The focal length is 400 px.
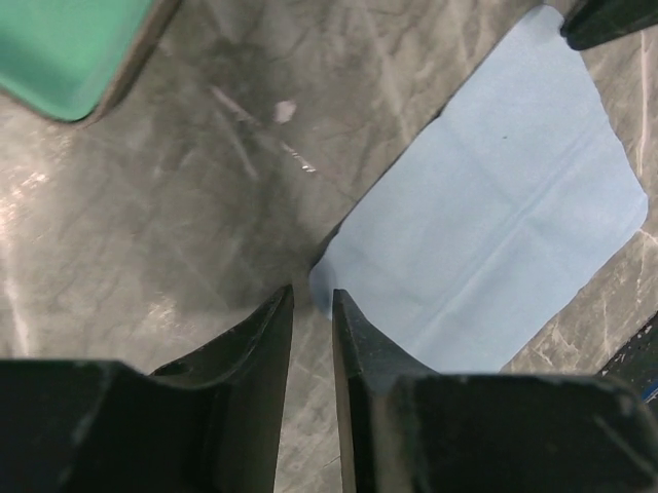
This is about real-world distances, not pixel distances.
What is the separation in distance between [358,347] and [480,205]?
0.102m

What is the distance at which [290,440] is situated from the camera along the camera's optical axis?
18.7 centimetres

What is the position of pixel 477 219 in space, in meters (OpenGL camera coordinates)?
(0.063, 0.012, -0.168)

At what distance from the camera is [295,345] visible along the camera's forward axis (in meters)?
0.164

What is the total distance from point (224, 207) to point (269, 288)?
35 mm

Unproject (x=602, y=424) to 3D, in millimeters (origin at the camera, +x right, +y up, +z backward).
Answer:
(22, -14, -31)

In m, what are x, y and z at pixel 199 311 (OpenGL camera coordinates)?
(-0.046, -0.022, -0.144)

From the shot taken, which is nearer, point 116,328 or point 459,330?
point 116,328

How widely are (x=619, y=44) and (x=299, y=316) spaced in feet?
0.537

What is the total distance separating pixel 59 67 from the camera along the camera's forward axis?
9.6 cm

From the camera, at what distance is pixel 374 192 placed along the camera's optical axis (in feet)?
0.482

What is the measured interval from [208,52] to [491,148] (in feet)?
0.354

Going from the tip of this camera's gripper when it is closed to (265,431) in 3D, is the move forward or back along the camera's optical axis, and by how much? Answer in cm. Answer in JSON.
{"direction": "back", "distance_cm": 6.0}

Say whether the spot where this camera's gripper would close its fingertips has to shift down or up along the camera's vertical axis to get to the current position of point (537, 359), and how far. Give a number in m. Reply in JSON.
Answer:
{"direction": "down", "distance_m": 0.045}

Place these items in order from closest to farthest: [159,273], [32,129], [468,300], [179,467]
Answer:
[179,467] < [32,129] < [159,273] < [468,300]

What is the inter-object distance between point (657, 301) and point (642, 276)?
32 millimetres

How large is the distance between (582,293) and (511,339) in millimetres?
47

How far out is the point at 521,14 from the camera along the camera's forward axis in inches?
5.39

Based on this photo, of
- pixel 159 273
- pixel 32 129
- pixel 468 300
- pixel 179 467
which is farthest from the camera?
pixel 468 300

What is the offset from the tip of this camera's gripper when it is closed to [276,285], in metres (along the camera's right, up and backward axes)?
(-0.013, 0.004, 0.000)

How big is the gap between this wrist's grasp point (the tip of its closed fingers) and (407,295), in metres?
0.047

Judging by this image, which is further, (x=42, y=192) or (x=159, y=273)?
(x=159, y=273)

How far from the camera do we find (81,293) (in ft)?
0.418

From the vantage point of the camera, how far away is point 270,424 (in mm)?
98

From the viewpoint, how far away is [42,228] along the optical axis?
116 millimetres

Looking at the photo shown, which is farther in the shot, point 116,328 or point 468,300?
point 468,300

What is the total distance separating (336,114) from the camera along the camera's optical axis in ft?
0.428
